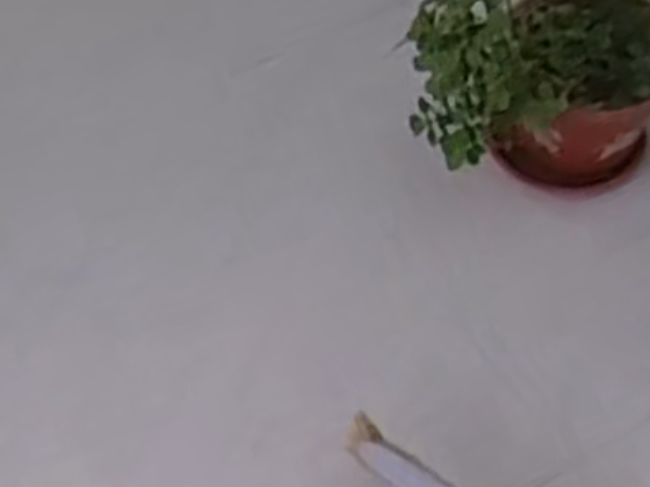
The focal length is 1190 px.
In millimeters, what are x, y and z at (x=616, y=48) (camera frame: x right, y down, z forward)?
(391, -262, 1588)

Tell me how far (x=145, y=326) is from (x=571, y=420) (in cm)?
56.3

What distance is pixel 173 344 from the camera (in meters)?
1.522

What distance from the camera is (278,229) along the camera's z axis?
1.609m

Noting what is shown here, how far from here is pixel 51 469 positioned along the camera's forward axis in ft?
4.765

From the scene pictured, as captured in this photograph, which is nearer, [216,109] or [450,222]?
[450,222]

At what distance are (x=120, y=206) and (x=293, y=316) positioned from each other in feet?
1.096

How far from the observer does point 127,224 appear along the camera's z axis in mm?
1676

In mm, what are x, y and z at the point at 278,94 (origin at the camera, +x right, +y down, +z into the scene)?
(-68, -222, 1798)

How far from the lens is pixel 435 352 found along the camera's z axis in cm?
156.2

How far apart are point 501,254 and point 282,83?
42.8 centimetres

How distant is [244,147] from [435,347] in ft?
1.370

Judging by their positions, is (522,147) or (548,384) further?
(522,147)

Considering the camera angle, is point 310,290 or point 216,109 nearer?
point 310,290

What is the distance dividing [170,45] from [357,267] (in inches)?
23.16

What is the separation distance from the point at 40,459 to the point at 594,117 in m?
0.834

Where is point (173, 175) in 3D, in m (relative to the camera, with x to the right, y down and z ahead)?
(-0.216, -0.097, 1.728)

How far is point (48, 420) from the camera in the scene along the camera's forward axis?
1.492 m

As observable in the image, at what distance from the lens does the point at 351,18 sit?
1908mm

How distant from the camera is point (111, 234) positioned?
1.668m

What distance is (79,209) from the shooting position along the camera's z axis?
5.610 feet
